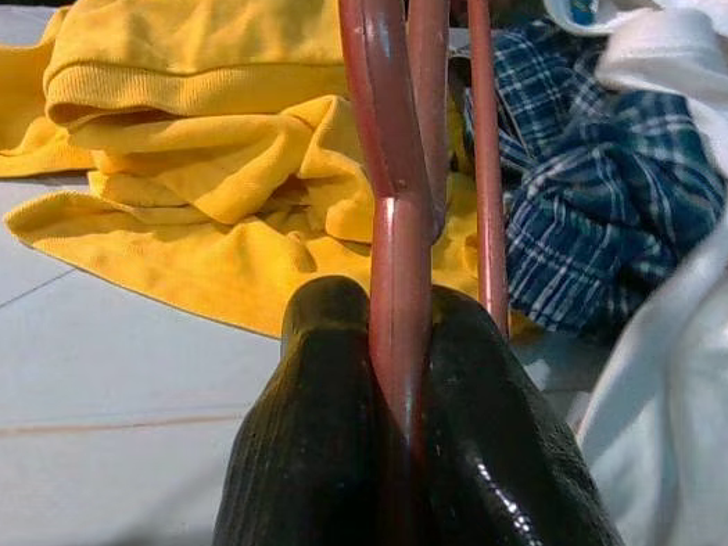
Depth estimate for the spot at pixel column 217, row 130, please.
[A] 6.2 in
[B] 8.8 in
[B] 8.8 in
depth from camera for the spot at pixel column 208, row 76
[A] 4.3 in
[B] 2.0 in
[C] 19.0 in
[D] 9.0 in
[D] 9.0 in
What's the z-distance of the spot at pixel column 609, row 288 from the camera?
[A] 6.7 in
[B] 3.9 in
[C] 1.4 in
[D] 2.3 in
[A] 6.7 in
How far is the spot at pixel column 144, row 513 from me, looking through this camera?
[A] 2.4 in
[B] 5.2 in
[B] 5.2 in
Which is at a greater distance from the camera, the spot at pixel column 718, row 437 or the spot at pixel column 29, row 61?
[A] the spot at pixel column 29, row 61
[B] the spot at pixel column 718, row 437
[A] the spot at pixel column 29, row 61
